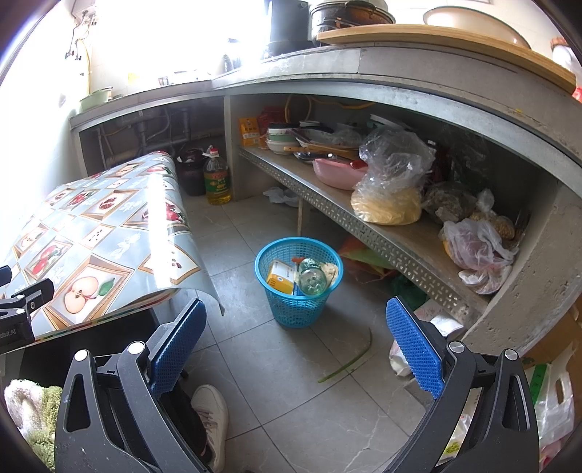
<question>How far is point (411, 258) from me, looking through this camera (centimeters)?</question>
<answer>42.2 cm.</answer>
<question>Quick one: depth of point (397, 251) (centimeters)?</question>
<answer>45.4 cm.</answer>
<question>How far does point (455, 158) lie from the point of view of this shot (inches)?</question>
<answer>22.1 in.</answer>
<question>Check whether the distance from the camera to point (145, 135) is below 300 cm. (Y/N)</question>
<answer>Y.</answer>
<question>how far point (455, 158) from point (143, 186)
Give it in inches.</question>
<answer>35.1 in.</answer>
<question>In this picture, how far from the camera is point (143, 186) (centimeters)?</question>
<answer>39.8 cm.</answer>
